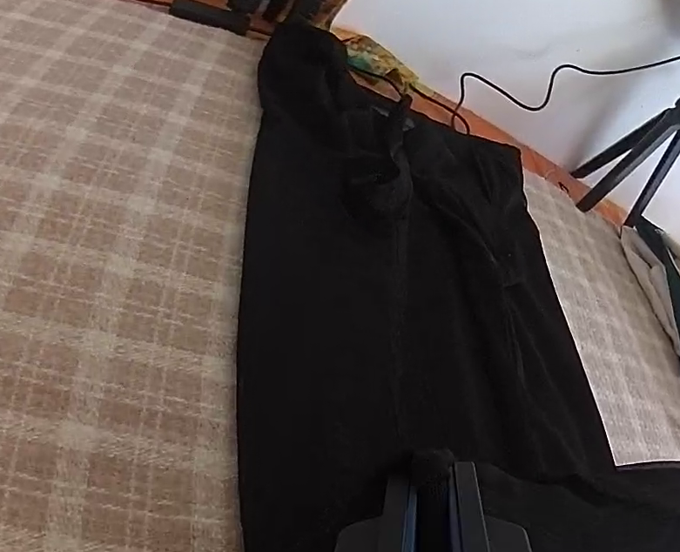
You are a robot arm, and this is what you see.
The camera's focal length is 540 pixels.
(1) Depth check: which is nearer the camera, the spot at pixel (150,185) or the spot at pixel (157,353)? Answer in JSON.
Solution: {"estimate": "spot at pixel (157,353)"}
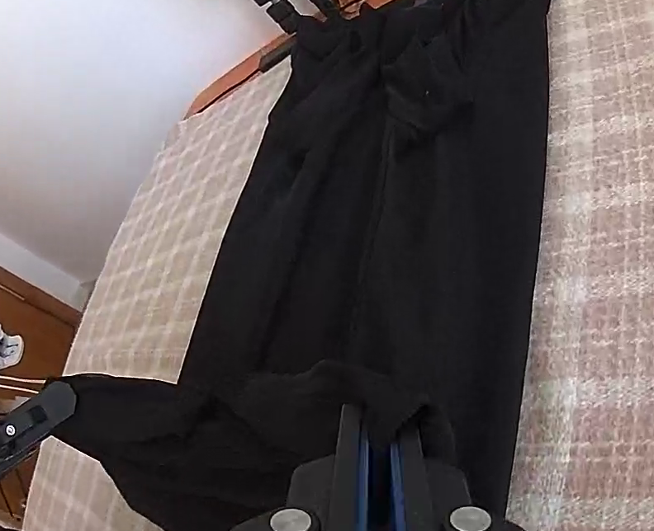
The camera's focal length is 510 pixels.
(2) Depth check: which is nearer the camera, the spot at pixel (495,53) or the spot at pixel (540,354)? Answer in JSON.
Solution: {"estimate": "spot at pixel (540,354)"}
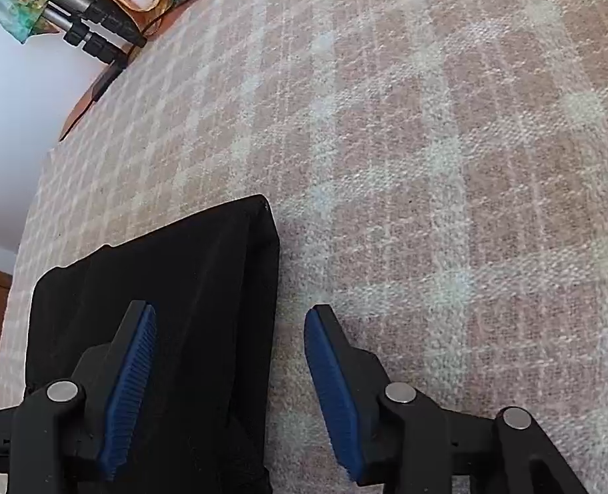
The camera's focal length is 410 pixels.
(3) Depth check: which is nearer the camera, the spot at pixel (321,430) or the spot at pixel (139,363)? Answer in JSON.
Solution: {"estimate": "spot at pixel (139,363)"}
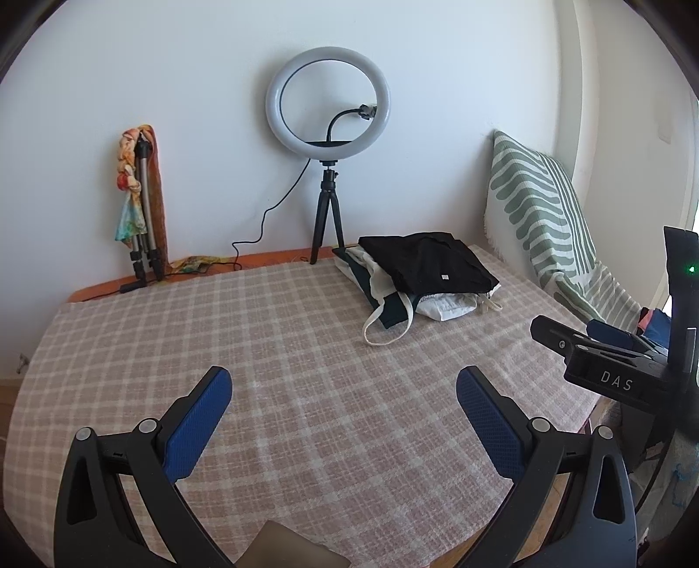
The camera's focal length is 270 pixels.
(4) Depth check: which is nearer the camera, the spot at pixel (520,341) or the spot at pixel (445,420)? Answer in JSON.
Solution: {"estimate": "spot at pixel (445,420)"}
